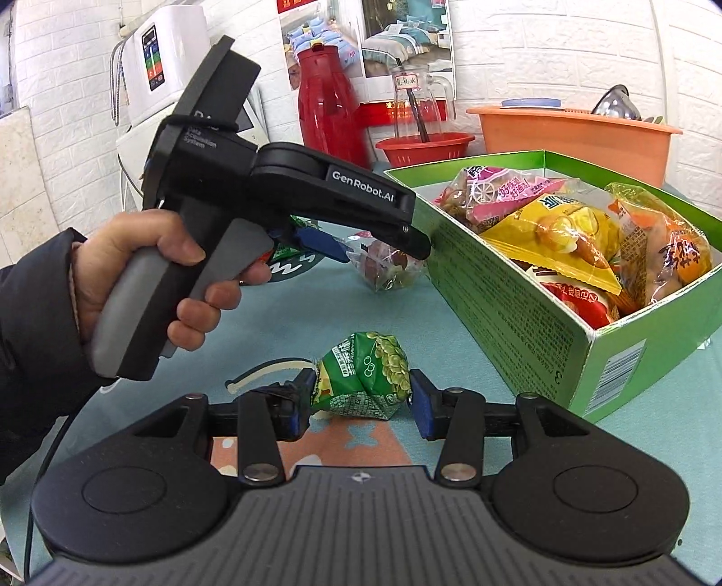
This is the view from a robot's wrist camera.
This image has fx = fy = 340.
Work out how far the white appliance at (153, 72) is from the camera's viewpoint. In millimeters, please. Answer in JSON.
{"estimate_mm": 584}

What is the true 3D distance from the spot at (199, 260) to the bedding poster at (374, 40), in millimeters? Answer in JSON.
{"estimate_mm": 655}

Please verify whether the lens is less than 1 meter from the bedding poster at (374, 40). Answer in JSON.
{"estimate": true}

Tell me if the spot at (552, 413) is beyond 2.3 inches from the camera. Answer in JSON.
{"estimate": true}

